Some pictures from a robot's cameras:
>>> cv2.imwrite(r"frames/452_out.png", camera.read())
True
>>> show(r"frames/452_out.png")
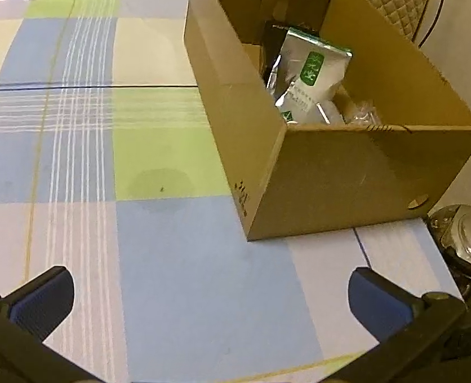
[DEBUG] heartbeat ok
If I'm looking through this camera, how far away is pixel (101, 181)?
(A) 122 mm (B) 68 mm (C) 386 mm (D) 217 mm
C
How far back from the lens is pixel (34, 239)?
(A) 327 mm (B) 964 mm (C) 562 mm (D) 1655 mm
A
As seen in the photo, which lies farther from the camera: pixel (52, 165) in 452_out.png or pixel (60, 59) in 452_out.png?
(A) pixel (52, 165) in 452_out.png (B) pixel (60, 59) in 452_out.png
B
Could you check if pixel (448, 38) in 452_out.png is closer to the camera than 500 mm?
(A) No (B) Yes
A
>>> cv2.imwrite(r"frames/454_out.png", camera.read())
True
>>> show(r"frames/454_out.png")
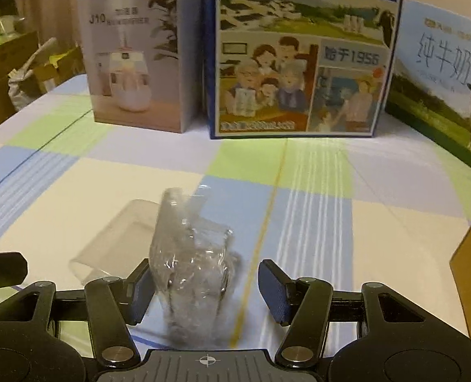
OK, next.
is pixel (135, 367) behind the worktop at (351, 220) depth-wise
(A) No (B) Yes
A
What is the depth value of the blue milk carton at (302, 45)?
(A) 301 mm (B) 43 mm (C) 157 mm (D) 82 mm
A
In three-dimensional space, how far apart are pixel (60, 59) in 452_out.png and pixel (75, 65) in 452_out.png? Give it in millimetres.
25 mm
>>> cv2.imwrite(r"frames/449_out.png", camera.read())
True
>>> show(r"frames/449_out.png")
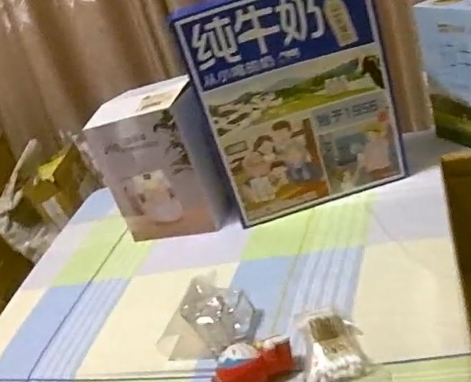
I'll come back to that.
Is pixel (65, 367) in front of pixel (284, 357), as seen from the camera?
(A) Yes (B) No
B
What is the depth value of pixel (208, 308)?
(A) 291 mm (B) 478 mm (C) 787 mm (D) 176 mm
B
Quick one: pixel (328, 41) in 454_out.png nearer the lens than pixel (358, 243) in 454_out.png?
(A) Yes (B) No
B
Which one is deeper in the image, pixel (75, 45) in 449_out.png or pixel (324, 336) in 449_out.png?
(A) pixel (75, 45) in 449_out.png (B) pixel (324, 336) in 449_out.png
A
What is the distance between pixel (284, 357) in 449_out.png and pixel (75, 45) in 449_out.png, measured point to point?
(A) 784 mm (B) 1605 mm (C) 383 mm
B
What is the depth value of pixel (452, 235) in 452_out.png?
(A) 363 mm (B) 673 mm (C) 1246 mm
B
